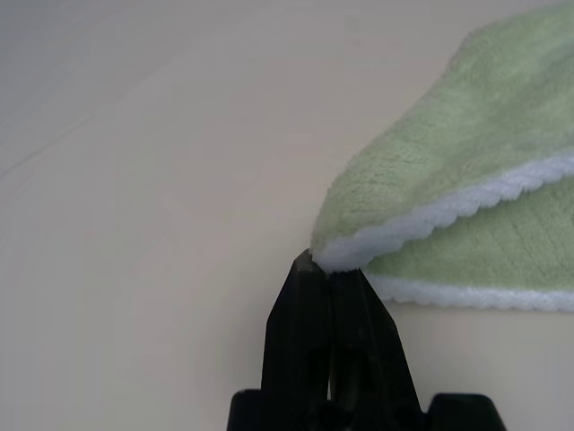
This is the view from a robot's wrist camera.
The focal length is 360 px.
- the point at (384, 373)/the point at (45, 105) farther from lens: the point at (45, 105)
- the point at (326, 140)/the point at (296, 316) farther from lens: the point at (326, 140)
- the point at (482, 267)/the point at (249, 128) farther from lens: the point at (249, 128)
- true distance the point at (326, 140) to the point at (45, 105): 347 millimeters
